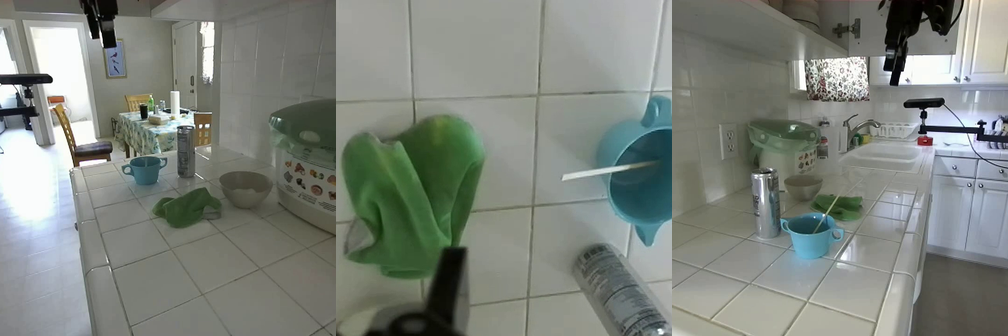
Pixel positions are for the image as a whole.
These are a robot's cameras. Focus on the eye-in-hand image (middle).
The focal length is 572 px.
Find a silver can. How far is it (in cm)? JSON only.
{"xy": [633, 312], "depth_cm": 50.5}
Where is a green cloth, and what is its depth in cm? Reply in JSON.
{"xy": [412, 203], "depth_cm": 49.3}
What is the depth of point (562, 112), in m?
0.528
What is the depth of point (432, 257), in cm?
51.8
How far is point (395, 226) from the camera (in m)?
0.510
